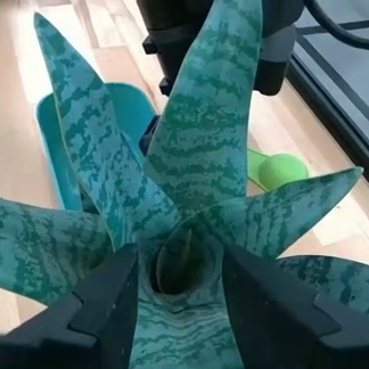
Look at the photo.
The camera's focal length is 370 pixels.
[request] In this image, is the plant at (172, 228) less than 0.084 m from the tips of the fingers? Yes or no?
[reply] yes
